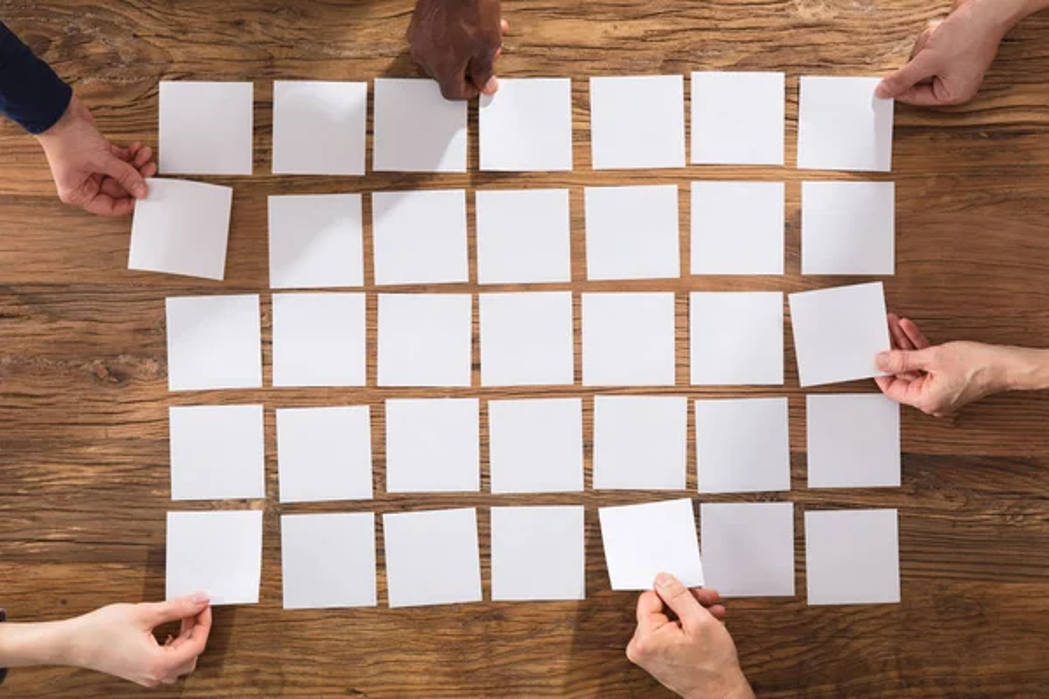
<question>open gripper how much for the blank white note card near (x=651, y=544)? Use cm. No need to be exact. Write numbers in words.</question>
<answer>Nine centimetres.</answer>
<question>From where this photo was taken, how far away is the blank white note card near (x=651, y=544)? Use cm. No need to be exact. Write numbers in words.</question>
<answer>One hundred sixteen centimetres.</answer>
